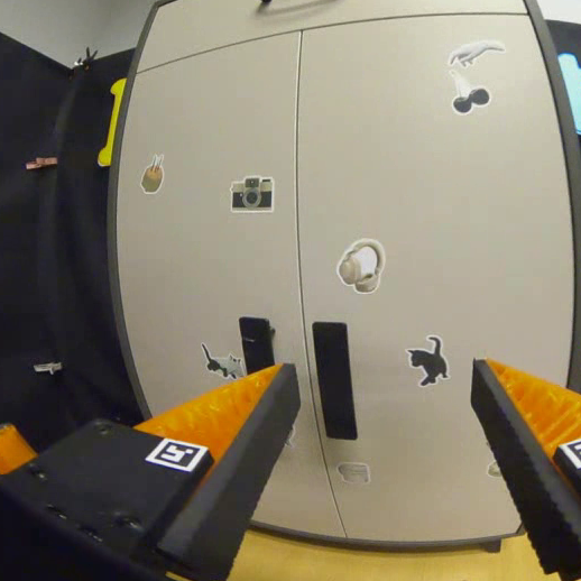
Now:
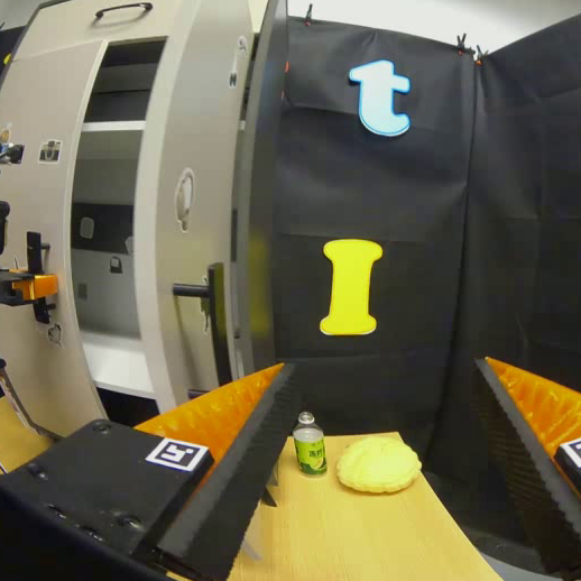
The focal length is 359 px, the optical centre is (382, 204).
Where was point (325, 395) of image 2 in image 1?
hidden
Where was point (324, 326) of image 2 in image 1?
hidden
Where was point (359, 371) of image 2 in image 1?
hidden
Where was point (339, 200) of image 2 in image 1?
hidden
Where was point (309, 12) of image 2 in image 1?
hidden
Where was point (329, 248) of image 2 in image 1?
hidden
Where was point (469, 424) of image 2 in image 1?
out of view
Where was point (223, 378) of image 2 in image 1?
out of view
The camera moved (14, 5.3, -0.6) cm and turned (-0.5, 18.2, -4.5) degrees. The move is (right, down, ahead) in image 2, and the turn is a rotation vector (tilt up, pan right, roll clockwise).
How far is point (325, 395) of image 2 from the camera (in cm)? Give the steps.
Same point in image 1: hidden, so can't triangulate
Depth ≈ 84.0 cm
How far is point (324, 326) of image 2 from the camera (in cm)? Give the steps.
Same point in image 1: hidden, so can't triangulate
Depth ≈ 86.4 cm
